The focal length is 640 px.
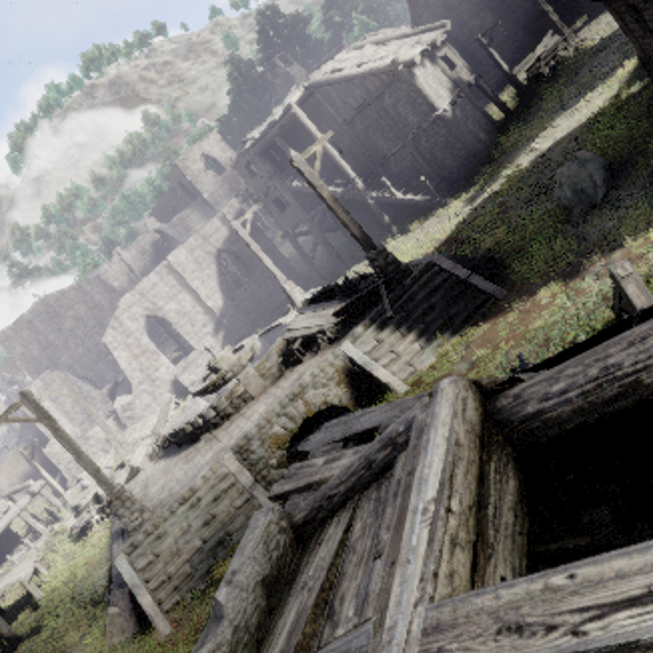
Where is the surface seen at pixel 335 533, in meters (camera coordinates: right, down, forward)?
(0.03, 1.62, 5.16)

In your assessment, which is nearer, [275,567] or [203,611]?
[275,567]

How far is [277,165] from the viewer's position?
41.5 metres

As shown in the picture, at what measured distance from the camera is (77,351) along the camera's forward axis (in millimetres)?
58412

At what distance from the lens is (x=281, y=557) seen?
5.61 metres

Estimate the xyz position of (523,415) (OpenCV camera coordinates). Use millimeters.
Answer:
(1380, 638, 4960)

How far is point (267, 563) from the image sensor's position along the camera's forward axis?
17.9 ft

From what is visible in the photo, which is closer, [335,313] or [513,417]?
[513,417]

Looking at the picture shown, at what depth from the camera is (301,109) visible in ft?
121

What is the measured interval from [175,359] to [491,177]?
26.0 metres

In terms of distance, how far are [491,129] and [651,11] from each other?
1911 centimetres

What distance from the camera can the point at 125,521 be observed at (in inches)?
642

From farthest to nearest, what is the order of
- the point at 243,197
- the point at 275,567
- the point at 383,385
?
the point at 243,197 → the point at 383,385 → the point at 275,567

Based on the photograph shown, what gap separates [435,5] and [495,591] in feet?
155

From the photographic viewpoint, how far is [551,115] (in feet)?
99.9

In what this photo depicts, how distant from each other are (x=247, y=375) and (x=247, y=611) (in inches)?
583

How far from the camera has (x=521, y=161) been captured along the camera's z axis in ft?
93.5

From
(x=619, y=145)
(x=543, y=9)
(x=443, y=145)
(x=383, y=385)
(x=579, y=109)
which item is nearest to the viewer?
(x=383, y=385)

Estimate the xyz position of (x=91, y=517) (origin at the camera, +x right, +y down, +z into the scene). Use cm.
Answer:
(-1062, 852, 2754)

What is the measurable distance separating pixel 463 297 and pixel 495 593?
50.0ft

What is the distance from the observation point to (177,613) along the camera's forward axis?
1459cm

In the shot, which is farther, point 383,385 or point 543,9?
point 543,9

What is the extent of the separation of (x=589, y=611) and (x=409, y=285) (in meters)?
16.0
